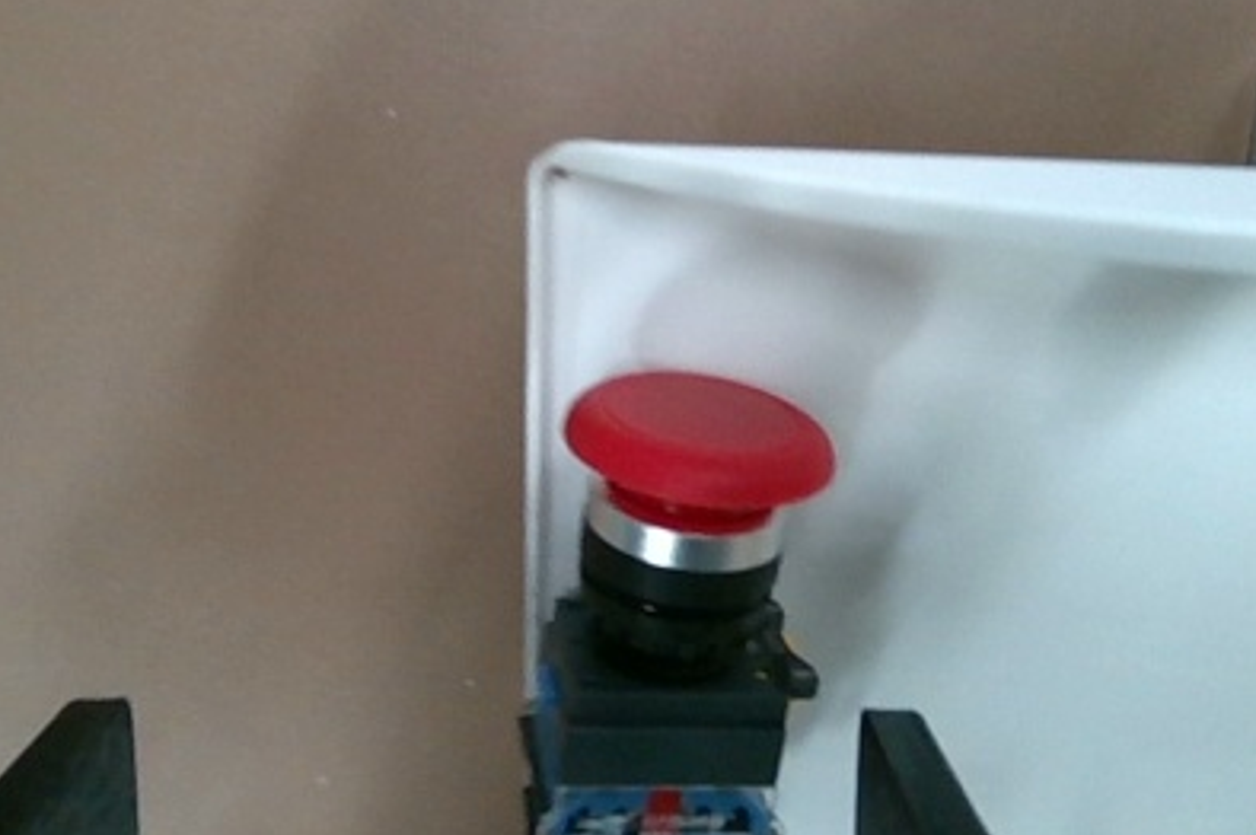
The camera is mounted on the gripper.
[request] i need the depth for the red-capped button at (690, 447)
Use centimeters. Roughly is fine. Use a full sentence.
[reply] The red-capped button at (690, 447) is at a depth of 16 cm.
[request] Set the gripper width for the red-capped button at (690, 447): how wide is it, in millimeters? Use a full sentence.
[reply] In reality, the red-capped button at (690, 447) is 22 mm wide.
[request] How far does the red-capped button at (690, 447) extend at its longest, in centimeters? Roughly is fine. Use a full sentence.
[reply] In real life, the red-capped button at (690, 447) is about 4 cm long.
